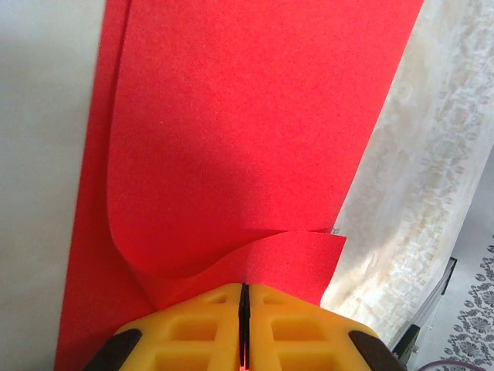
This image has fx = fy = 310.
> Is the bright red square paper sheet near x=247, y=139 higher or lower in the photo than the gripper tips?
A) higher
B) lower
A)
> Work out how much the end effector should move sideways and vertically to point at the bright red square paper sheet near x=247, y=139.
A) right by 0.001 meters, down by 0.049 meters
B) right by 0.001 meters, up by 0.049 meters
B)
